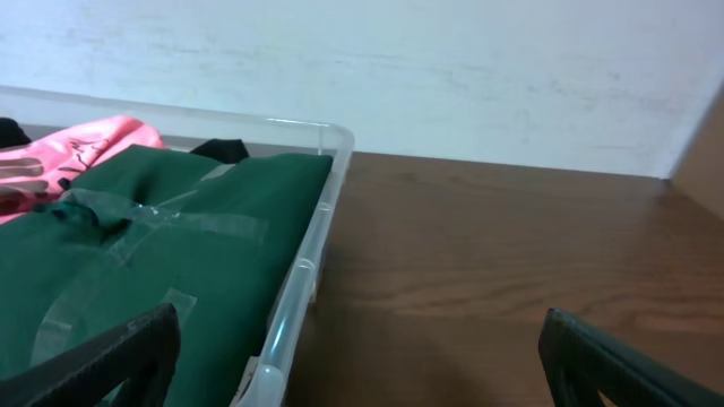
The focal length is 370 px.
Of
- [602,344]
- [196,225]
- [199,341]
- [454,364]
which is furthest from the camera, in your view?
[454,364]

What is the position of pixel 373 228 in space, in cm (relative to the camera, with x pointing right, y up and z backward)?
(1.8, -3.1, -43.1)

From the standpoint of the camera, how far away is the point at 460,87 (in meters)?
0.564

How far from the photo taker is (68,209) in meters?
0.175

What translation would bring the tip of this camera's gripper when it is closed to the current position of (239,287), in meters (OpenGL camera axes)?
(-0.052, -0.003, -0.065)

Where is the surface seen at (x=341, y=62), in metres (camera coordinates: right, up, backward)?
(-0.026, 0.206, -0.542)

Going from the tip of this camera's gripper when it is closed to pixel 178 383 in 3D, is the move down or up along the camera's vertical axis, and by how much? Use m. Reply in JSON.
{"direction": "down", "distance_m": 0.028}

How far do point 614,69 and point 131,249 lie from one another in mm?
664

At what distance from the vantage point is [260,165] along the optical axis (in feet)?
0.765

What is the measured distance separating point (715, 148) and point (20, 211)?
0.828m

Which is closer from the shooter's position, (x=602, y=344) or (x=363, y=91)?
(x=602, y=344)

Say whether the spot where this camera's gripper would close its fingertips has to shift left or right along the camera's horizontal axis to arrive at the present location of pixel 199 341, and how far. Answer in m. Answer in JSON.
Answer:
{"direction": "left", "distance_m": 0.059}

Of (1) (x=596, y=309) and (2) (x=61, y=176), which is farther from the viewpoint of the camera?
(1) (x=596, y=309)

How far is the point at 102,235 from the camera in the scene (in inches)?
6.71

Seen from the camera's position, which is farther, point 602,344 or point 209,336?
point 209,336

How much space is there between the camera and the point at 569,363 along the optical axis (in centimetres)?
8.0

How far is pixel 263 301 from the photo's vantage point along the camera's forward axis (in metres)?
0.161

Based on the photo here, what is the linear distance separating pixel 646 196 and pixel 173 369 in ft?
2.298

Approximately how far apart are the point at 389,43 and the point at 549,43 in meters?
0.235

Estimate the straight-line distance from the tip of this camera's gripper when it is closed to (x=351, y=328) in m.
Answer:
0.220

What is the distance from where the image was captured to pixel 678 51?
54.0 centimetres

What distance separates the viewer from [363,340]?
0.295 m

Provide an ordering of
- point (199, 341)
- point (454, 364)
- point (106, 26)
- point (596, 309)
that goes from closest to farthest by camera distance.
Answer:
point (199, 341), point (454, 364), point (596, 309), point (106, 26)

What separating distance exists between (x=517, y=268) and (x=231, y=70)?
472mm

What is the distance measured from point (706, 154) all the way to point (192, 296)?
760 mm

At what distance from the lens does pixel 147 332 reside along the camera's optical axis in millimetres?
84

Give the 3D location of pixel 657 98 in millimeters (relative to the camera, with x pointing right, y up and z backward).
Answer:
(473, 163, -574)
